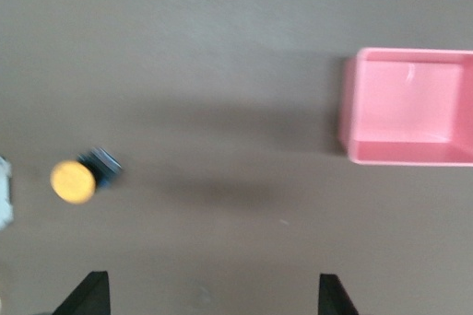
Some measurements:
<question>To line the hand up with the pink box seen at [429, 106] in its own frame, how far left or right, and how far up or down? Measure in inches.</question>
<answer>Right 9.0 inches and up 3.3 inches.</answer>
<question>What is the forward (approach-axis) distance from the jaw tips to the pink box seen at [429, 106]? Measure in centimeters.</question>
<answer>25.0 centimeters.</answer>
